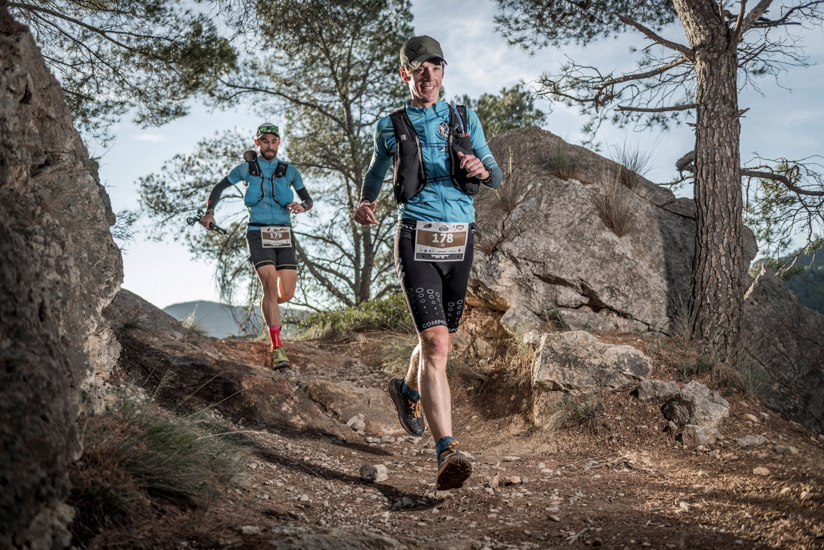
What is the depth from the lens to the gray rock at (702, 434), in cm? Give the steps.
Edges: (681, 432), (722, 437)
Real size across the line of sight ≈ 31.1 cm
Apparent size = √((722 − 681)² + (437 − 432)²) = 41 px
Focal length ≈ 580 px
Distance = focal length × real size / apparent size = 580 × 31.1 / 41 = 440.0 cm
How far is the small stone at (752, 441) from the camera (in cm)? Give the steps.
Edges: (736, 441), (767, 440)
Real size across the line of sight ≈ 23.1 cm
Apparent size = √((767 − 736)² + (441 − 440)²) = 31 px
Distance = focal length × real size / apparent size = 580 × 23.1 / 31 = 432.2 cm
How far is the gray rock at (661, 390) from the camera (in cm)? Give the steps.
Edges: (637, 389), (680, 389)
Real size across the line of sight ≈ 35.6 cm
Apparent size = 680 − 637 = 43 px
Distance = focal length × real size / apparent size = 580 × 35.6 / 43 = 480.2 cm
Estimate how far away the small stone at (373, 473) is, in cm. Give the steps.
Edges: (359, 474), (387, 472)
Real size across the line of sight ≈ 18.1 cm
Apparent size = √((387 − 359)² + (474 − 472)²) = 28 px
Distance = focal length × real size / apparent size = 580 × 18.1 / 28 = 374.9 cm
